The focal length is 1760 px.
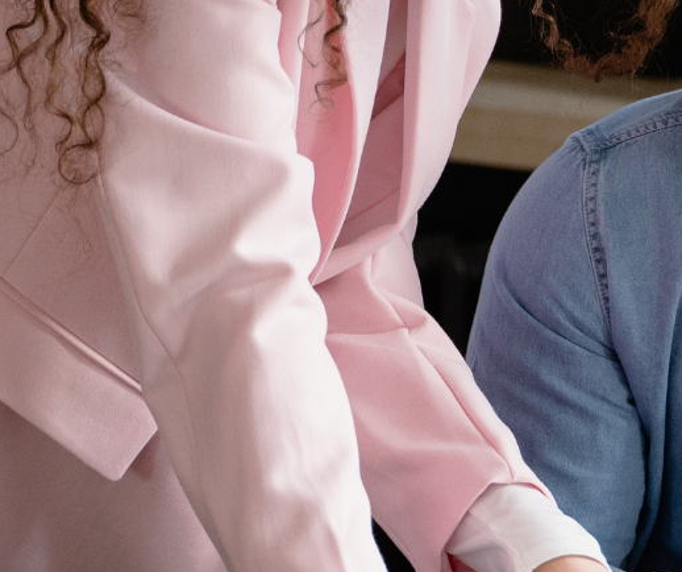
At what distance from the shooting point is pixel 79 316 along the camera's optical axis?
1.08m

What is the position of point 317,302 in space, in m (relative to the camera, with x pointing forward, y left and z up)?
(0.95, 0.01, -0.01)

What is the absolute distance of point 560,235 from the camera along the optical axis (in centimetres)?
156

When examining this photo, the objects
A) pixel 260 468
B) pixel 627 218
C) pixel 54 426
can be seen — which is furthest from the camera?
pixel 627 218

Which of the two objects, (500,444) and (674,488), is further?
(674,488)

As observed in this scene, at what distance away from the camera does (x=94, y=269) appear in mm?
1076

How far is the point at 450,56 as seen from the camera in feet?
4.04

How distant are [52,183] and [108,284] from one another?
0.07 m

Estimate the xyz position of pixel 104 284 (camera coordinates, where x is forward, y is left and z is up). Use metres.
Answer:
(1.08, 0.14, 0.00)

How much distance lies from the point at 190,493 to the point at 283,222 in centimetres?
15

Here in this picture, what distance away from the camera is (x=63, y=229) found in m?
1.07

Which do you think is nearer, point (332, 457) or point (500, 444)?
point (332, 457)

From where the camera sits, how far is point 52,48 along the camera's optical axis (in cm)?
95

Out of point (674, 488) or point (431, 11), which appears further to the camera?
point (674, 488)

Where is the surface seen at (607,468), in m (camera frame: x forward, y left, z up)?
(1.50, -0.23, -0.15)

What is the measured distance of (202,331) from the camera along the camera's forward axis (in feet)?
3.00

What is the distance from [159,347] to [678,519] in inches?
29.6

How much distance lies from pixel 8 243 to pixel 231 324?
0.22 metres

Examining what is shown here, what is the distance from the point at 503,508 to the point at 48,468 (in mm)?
302

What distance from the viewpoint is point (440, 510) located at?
113 cm

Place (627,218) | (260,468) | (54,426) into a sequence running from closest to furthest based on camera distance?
(260,468)
(54,426)
(627,218)

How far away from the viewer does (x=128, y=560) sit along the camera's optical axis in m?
1.24

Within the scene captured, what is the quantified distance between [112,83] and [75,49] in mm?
31
